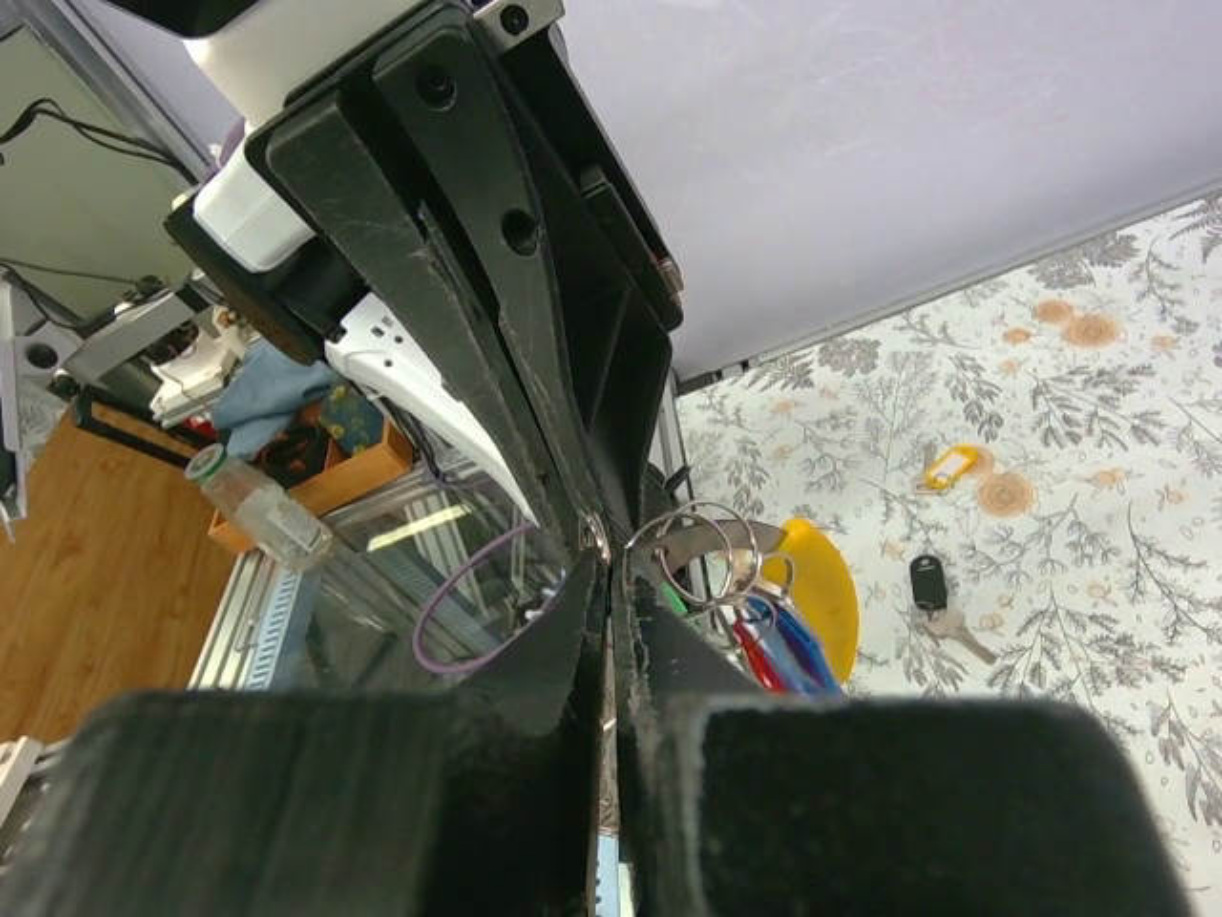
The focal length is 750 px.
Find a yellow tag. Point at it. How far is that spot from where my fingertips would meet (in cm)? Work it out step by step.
Where the fingertips would meet: pixel (614, 560), depth ≈ 14.9 cm
Yellow tag: pixel (957, 459), depth ≈ 58.6 cm
Ahead = object depth − fingertip depth = 58.6 − 14.9 = 43.7 cm
Right of the fingertips ≈ 26.8 cm
Down from the fingertips ≈ -2.5 cm
Distance = √(ahead² + right² + down²) = √(43.7² + 26.8² + (-2.5)²) = 51.3 cm
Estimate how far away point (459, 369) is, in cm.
16.8
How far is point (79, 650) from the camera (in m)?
1.690
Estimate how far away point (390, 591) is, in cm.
78.4
